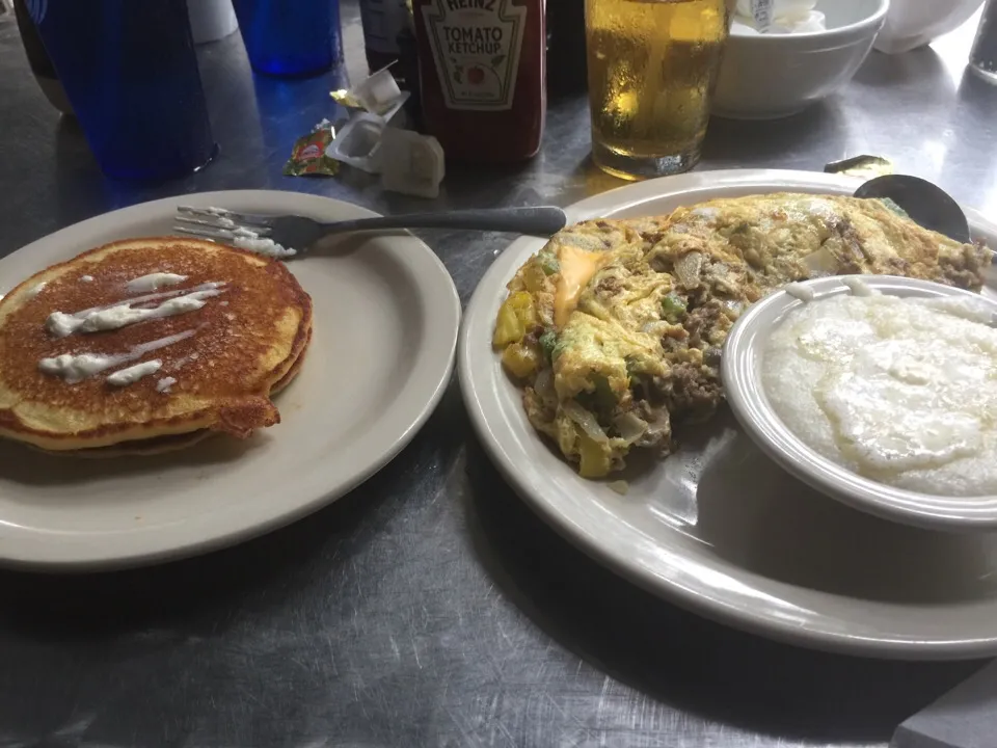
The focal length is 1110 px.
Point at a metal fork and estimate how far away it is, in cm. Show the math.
Location: (317, 231)
Edge pixels: (173, 228), (566, 221)
Size in pixels = sqrt((566 - 173)**2 + (228 - 221)**2) = 393 px
Real size ~ 21.1 cm
Depth = focal length * real size / size in pixels = 1110 * 21.1 / 393 = 59.6 cm
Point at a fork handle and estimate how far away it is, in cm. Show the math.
Location: (467, 220)
Edge pixels: (322, 224), (567, 218)
Size in pixels = sqrt((567 - 322)**2 + (224 - 218)**2) = 245 px
Real size ~ 12.6 cm
Depth = focal length * real size / size in pixels = 1110 * 12.6 / 245 = 57.1 cm
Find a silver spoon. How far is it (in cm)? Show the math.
Location: (921, 204)
Edge pixels: (869, 180), (968, 228)
Size in pixels = sqrt((968 - 869)**2 + (228 - 180)**2) = 110 px
Real size ~ 5.7 cm
Depth = focal length * real size / size in pixels = 1110 * 5.7 / 110 = 57.5 cm
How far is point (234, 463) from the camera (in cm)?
47.7
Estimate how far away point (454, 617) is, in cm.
44.3
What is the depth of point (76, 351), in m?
0.492
